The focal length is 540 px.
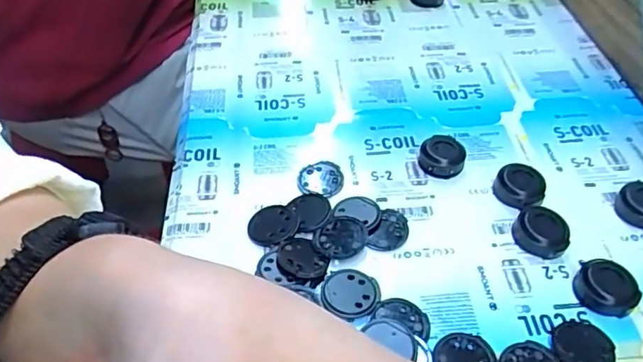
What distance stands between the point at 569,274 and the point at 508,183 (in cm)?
6.4

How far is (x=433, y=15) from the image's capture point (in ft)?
1.62

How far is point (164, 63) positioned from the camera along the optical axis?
2.319 ft

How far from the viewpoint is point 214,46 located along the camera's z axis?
1.504 feet

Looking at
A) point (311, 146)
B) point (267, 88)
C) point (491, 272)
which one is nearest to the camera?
point (491, 272)

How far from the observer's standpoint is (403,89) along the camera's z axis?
0.42 metres

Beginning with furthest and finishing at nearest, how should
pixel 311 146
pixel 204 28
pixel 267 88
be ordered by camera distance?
pixel 204 28, pixel 267 88, pixel 311 146

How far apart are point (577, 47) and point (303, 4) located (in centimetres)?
24.5

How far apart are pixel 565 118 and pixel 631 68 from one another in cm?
8.1

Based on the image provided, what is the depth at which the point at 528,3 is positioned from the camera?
50.8cm

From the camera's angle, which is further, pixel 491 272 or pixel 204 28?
pixel 204 28

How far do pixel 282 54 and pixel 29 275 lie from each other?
328 millimetres

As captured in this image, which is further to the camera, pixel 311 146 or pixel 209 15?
pixel 209 15

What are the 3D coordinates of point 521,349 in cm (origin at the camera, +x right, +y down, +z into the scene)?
(10.0, 8.4, 26.9)

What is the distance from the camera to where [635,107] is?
0.40m

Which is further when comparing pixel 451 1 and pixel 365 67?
pixel 451 1

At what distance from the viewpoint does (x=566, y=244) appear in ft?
1.00

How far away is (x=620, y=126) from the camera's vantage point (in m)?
0.39

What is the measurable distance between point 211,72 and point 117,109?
0.34 m

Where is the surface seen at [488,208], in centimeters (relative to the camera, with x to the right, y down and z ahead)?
(10.3, 1.7, 33.3)

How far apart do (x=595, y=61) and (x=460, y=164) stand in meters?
0.19

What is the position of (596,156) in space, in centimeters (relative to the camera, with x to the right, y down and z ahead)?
(18.7, -1.7, 36.7)

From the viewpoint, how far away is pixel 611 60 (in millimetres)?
444
